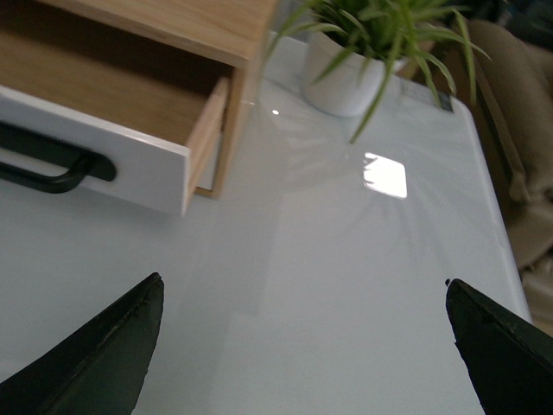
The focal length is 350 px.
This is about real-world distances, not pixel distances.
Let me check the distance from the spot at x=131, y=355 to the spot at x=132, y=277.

33.0cm

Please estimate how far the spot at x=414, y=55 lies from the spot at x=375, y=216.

26.8cm

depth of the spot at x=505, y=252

58.2cm

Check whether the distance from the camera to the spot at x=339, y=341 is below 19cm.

nope

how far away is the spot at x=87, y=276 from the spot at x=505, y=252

63.3cm

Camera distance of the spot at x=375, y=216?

54.2cm

